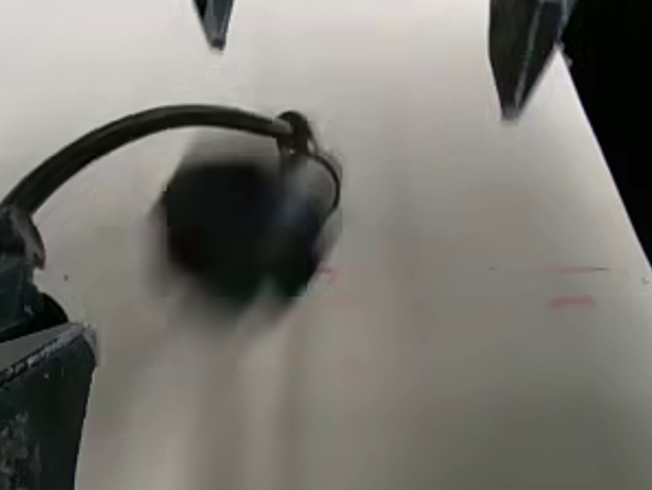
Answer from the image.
Which is the more faraway one, the spot at pixel (x=501, y=205) or the spot at pixel (x=631, y=306)? -> spot at pixel (x=501, y=205)
The spot at pixel (x=631, y=306) is how far from the spot at pixel (x=604, y=251)? [inches] -> 1.3
What is the depth value of the spot at pixel (x=604, y=251)? [inches] -> 14.1
Find the depth of the spot at pixel (x=387, y=401). [inches] -> 11.5
Depth reading at the spot at pixel (x=183, y=383)? [inches] -> 11.7
does the spot at pixel (x=207, y=363) sit further than 7.3 inches away from the lens
Yes or no? -> Yes
depth from camera for the spot at pixel (x=124, y=438)
[inches] -> 11.0
